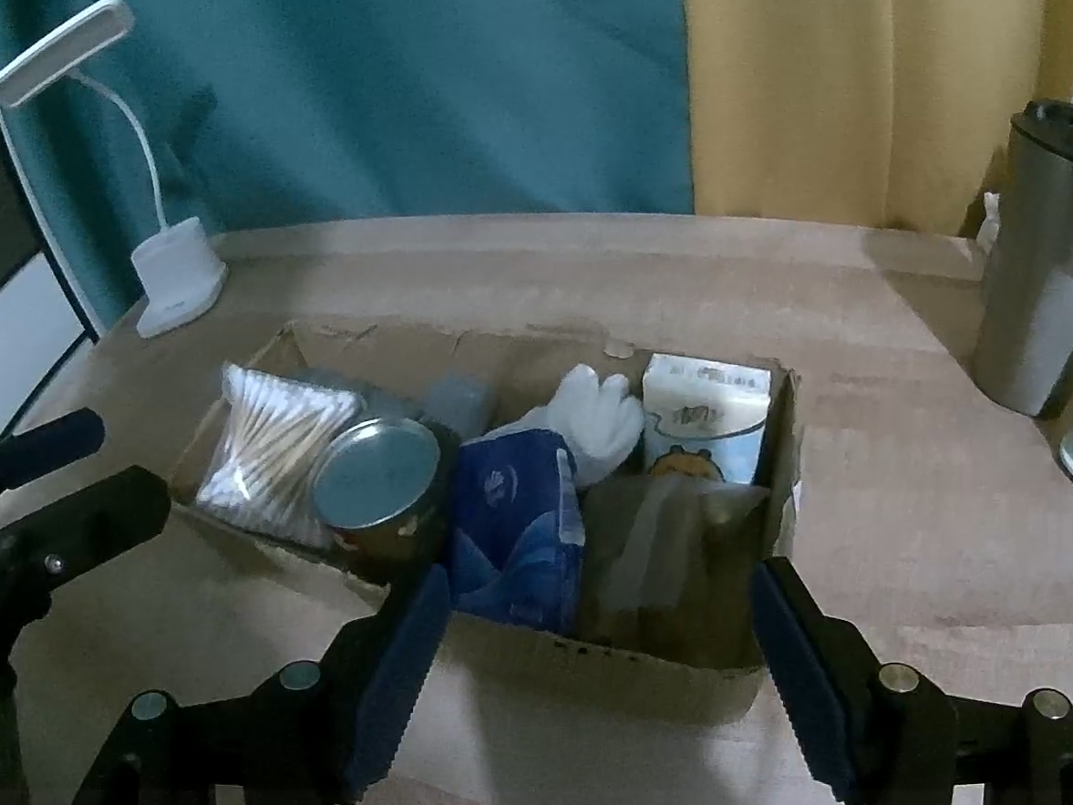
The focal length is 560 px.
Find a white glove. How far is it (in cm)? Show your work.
Position in the image: (603, 413)
Edges: (549, 399), (607, 476)
Apparent size = √((607 − 549)² + (476 − 399)²) = 96 px
Physical size ≈ 3.4 cm
Distance from the camera = focal length × physical size / apparent size = 560 × 3.4 / 96 = 19.8 cm
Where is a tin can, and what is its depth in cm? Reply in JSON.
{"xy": [379, 474], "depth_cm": 19.4}
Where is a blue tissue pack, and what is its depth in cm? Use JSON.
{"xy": [516, 522], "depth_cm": 17.6}
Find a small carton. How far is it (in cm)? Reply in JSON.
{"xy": [703, 417], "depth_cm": 19.8}
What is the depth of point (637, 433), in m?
0.205
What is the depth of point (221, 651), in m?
0.205
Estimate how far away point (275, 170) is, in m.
0.478
